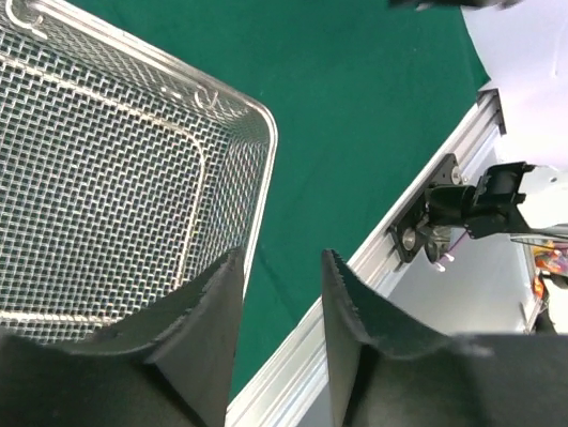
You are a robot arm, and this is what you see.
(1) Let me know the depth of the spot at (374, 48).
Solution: Close to 0.507 meters.
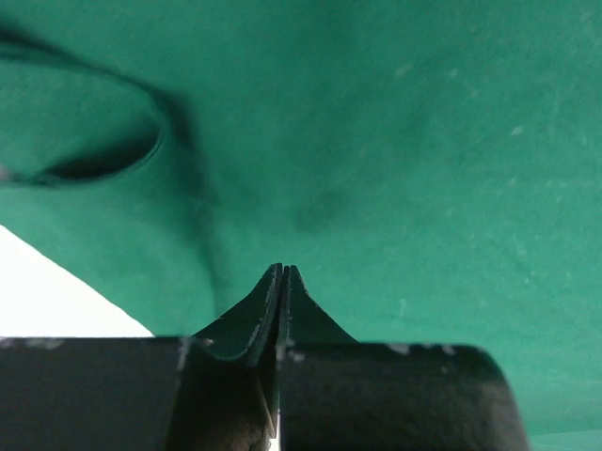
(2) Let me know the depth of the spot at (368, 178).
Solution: Close to 0.136 meters.
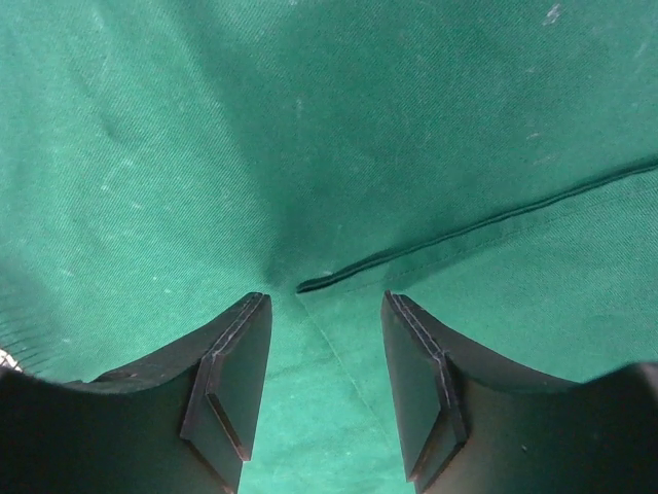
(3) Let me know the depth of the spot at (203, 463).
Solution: Close to 0.073 meters.
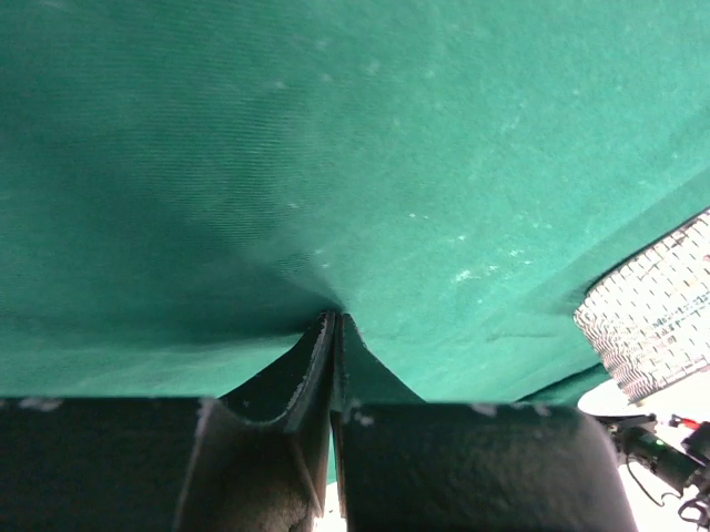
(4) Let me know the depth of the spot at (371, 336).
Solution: Close to 0.176 meters.
